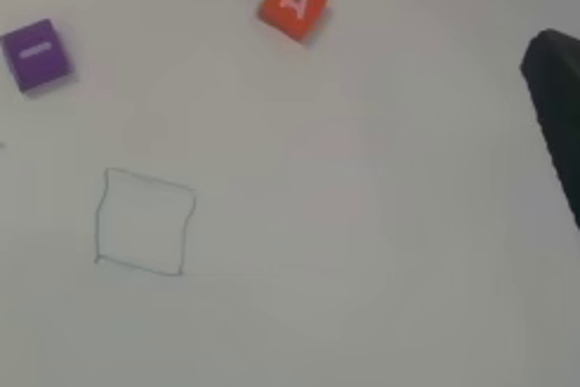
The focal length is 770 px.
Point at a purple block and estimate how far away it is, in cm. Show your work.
Position in the image: (34, 46)
Edge pixels: (24, 27), (47, 84)
Span in pixels = sqrt((47 - 24)^2 + (84 - 27)^2) = 61 px
Physical span ≈ 3.4 cm
Distance = focal length * physical span / span in pixels = 770 * 3.4 / 61 = 42.9 cm
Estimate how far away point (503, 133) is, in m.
0.447
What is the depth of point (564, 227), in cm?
43.3
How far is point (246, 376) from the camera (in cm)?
39.2
